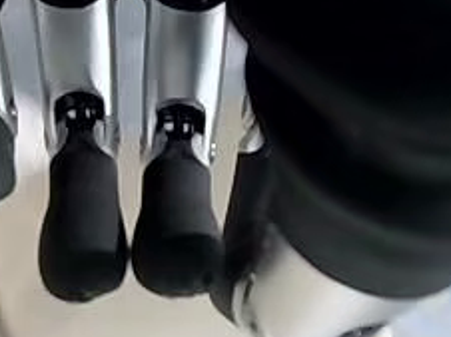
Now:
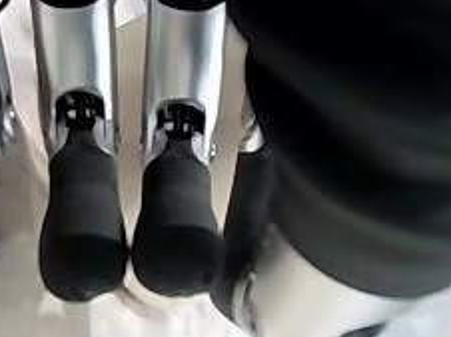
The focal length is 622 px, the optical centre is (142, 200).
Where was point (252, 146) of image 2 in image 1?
on the gripper
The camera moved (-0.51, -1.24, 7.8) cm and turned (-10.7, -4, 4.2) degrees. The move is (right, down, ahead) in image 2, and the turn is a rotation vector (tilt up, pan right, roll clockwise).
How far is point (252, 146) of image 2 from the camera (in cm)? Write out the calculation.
Match in image 1: it moves with the camera, so can't triangulate
Estimated depth: about 12.8 cm
